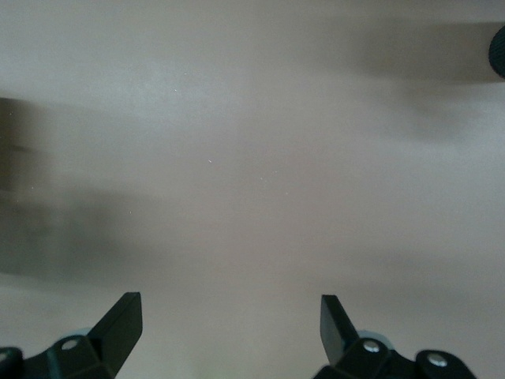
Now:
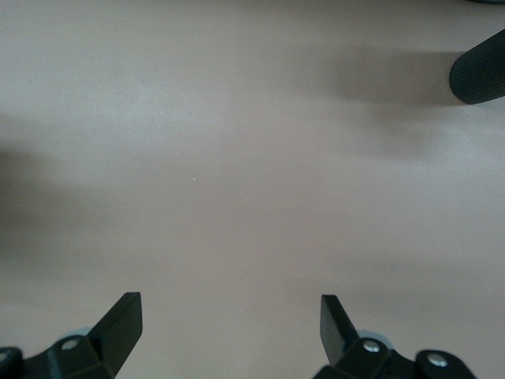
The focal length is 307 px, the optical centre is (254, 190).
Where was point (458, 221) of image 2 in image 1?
[492, 208]
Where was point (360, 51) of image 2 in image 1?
[390, 23]
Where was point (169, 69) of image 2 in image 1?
[184, 44]
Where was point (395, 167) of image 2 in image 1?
[425, 150]
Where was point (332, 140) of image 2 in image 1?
[357, 120]
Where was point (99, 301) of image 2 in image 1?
[112, 285]
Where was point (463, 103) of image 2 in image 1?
[503, 80]
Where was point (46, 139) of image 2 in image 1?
[57, 118]
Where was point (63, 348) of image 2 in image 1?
on the gripper
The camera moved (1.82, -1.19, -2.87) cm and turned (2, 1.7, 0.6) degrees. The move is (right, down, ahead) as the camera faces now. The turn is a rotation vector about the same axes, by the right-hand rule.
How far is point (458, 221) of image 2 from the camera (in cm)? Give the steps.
Same point in image 1: (492, 208)
Lens distortion: small
With the camera's turn undone = (492, 208) rotated by (-2, -1.7, -0.6) degrees = (479, 216)
Disparity in x = 479 - 458 = 21 px
Pixels from centre = 479 - 254 = 225 px
Depth = (focal length * move right - pixels from centre * move ahead) / disparity = (307 * 1.82 - 225 * (-2.87)) / 21 = (558.74 - (-645.75)) / 21 = 1204.49 / 21 = 57.4 cm
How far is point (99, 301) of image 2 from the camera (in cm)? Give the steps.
Same point in image 1: (112, 285)
Lens distortion: small
With the camera's turn undone = (112, 285) rotated by (-2, -1.7, -0.6) degrees = (100, 300)
Disparity in x = 100 - 99 = 1 px, too small to triangulate
Depth by eye: about 62.6 cm
